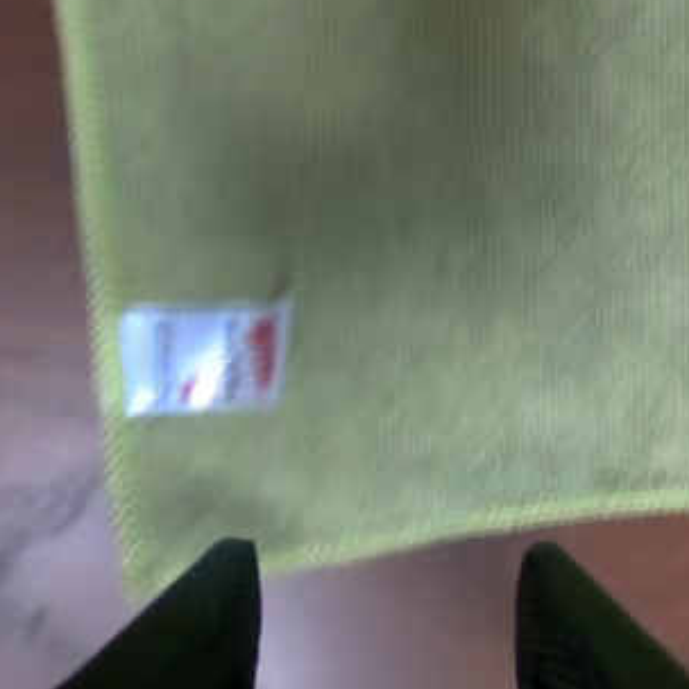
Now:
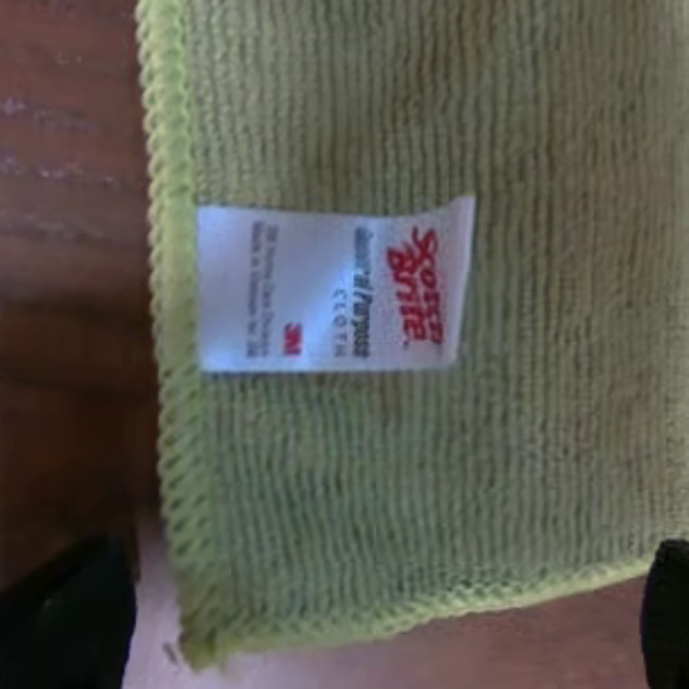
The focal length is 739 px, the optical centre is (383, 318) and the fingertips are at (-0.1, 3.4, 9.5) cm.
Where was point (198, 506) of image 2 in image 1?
[126, 501]
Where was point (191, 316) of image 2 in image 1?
[119, 383]
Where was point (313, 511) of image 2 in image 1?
[204, 500]
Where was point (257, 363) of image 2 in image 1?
[161, 410]
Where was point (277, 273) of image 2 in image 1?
[172, 353]
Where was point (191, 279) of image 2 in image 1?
[118, 360]
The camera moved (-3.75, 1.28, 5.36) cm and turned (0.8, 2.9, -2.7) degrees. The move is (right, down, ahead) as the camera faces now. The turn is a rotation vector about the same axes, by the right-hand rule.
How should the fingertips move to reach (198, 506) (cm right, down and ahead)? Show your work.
Same point in image 1: (126, 501)
Lens distortion: small
Without the rotation = (126, 501) rotated by (-0.8, -2.9, 2.7) degrees = (73, 502)
Parallax in x = 73 − 198 = -125 px
Pixels from centre = 73 − 383 = -310 px
Depth = (focal length × move right − pixels from centre × move ahead) ÷ parallax = (739 × (-3.75) − (-310) × 5.36) ÷ (-125) = (-2771.25 − (-1661.6)) ÷ (-125) = -1109.65 ÷ (-125) = 8.9 cm
Right of the camera = (x − centre x) × depth ÷ focal length = (198 − 383) × 8.9 ÷ 739 = -2.2 cm
Down from the camera = (y − centre y) × depth ÷ focal length = (506 − 318) × 8.9 ÷ 739 = 2.3 cm
From the fingertips = (right, down, depth) − fingertips = (-2.2, 2.3, 8.9) − (-0.1, 3.4, 9.5) = (-2.1, -1.1, -0.6) cm
Between the fingers? maybe
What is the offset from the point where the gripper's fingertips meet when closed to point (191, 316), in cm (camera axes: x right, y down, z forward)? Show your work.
Same point in image 1: (119, 383)
Lens distortion: small
Without the rotation = (119, 383) rotated by (-0.8, -2.9, 2.7) degrees = (73, 381)
Parallax in x = 73 − 191 = -118 px
Pixels from centre = 73 − 383 = -310 px
Depth = (focal length × move right − pixels from centre × move ahead) ÷ parallax = (739 × (-3.75) − (-310) × 5.36) ÷ (-118) = (-2771.25 − (-1661.6)) ÷ (-118) = -1109.65 ÷ (-118) = 9.4 cm
Right of the camera = (x − centre x) × depth ÷ focal length = (191 − 383) × 9.4 ÷ 739 = -2.4 cm
Down from the camera = (y − centre y) × depth ÷ focal length = (316 − 318) × 9.4 ÷ 739 = 0.0 cm
From the fingertips = (right, down, depth) − fingertips = (-2.4, 0.0, 9.4) − (-0.1, 3.4, 9.5) = (-2.3, -3.4, -0.1) cm
Between the fingers? no
